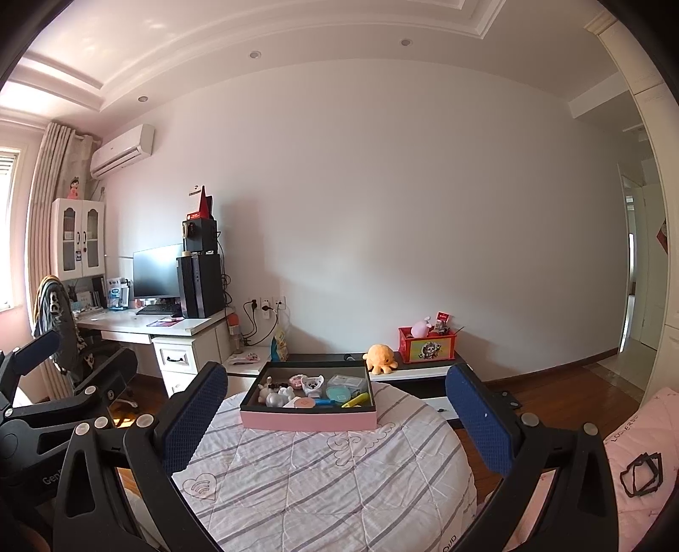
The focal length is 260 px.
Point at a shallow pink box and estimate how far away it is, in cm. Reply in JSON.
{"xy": [255, 416], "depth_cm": 48.0}
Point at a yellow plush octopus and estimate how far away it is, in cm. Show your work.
Position in the image: (378, 359)
Opposite edges: (374, 344), (385, 373)
Size in the image = sqrt((385 - 374)^2 + (373 - 344)^2) = 31 px
Real size ≈ 17.5 cm
Distance = focal length * real size / size in the image = 260 * 17.5 / 31 = 146.8 cm
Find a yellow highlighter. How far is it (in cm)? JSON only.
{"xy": [361, 397], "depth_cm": 55.6}
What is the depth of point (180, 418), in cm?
7.0
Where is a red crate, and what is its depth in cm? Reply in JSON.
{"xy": [437, 347], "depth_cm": 144.7}
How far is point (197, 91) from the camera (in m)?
1.522
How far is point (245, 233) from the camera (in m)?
1.643
